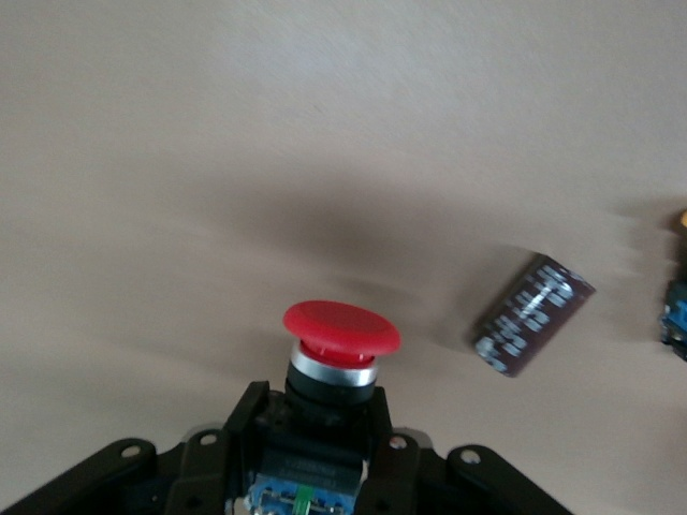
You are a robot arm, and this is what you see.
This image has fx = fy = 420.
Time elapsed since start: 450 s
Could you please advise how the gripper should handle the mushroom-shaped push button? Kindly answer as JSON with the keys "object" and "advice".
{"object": "mushroom-shaped push button", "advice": "Hold it firmly by the body below the cap, and avoid pressing the cap down."}
From this vantage point, how far off is the spot @ x=532, y=313? Reply in plain English.
Its depth is about 8.0 inches.
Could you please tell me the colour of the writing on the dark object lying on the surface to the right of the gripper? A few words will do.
White or pale grey
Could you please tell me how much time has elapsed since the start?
450 seconds have elapsed since the start.
What's the range from the camera to the button @ x=340, y=328? Reply in plain English.
Close to 5.5 inches.
Could you work out the distance between pixel x=319, y=155 and the button @ x=340, y=328? Reply in plain English.
Roughly 4.1 inches.
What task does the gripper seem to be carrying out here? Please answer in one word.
Grasping
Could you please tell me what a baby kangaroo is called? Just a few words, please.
A joey
